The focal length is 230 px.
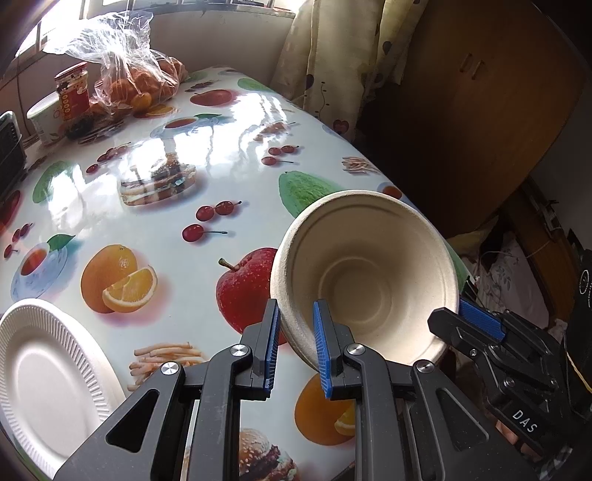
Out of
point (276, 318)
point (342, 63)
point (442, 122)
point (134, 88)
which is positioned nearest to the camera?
point (276, 318)

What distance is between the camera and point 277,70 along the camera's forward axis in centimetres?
58.5

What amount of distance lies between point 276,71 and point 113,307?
0.79 m

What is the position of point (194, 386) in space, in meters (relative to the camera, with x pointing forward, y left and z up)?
(0.063, 0.035, -0.048)

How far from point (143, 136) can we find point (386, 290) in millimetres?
367

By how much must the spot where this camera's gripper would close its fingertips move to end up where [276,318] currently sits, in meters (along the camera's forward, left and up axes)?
(-0.027, 0.008, 0.002)

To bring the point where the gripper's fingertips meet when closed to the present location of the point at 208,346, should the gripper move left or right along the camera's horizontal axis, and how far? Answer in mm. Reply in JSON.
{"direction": "left", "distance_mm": 63}

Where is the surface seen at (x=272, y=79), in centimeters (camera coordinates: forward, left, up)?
(62.9, 7.9, 58.5)

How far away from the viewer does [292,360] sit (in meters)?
0.16

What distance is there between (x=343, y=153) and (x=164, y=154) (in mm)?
256

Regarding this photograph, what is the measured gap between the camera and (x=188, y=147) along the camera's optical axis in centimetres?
25.6

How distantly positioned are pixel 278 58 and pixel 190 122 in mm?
529

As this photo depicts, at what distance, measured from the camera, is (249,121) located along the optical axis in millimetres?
319

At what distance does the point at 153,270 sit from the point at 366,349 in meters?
0.17

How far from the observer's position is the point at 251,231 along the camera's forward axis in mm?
212

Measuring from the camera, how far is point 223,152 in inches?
10.44

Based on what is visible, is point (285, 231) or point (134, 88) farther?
point (134, 88)

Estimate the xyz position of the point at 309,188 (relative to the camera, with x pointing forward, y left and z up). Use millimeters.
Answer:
(264, -18, 71)

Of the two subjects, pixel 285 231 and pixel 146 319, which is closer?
pixel 146 319

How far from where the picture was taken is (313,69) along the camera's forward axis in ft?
1.40

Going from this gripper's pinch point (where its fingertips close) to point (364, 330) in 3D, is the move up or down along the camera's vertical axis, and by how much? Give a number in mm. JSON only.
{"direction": "down", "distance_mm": 29}

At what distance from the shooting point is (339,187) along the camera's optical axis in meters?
0.28

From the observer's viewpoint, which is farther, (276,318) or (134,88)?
(134,88)

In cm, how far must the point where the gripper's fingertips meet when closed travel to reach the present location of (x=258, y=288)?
6.2

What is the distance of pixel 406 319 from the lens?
6.07 inches

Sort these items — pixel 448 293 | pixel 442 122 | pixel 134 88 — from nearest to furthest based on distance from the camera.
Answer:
pixel 448 293 → pixel 134 88 → pixel 442 122

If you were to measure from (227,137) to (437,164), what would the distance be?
0.82 m
